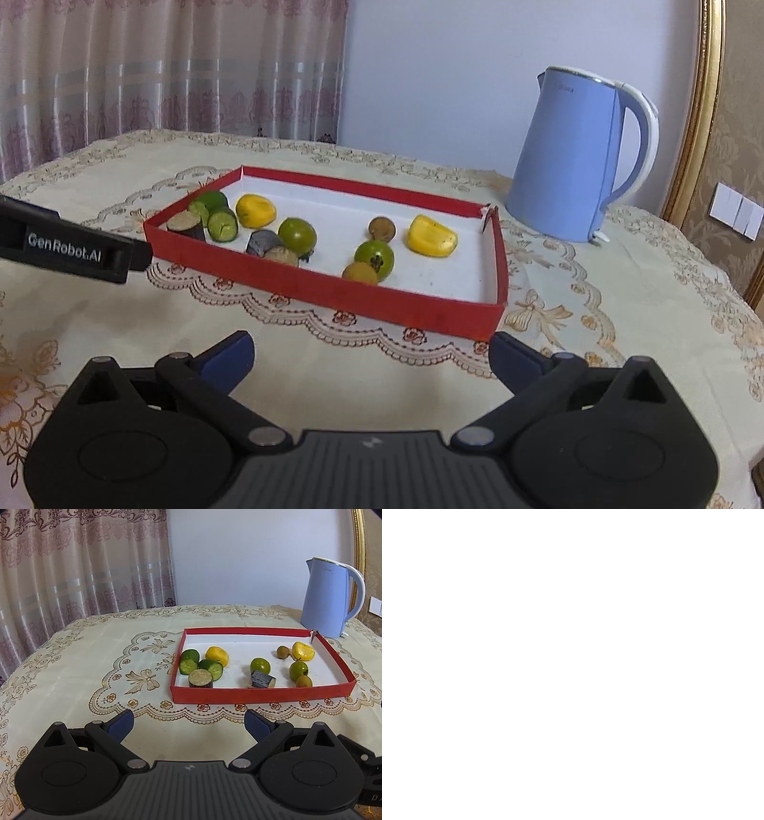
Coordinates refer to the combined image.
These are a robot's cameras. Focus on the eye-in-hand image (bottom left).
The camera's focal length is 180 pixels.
**For this image, determine the depth of the point at x=241, y=729.**
~0.209 metres

**The dark chunks near x=261, y=679 and the point at x=314, y=605: how much farther off is the second one?**
~0.174 metres

**Estimate how far the dark chunks near x=261, y=679 lies from the point at x=338, y=620 in the physical scene.**
~0.399 metres

**Of the point at x=270, y=570 and the point at x=160, y=738, which has the smaller depth?**
the point at x=160, y=738

**Which has the larger depth value, the point at x=183, y=604 or the point at x=338, y=620?**
the point at x=183, y=604

**Quick one: depth of the point at x=77, y=719?**
~0.229 metres

**Please estimate how far the point at x=160, y=738 lies from the point at x=183, y=604.**
~1.289 metres

**Distance between the point at x=270, y=570 and the point at x=77, y=719 please**
~1.255 metres

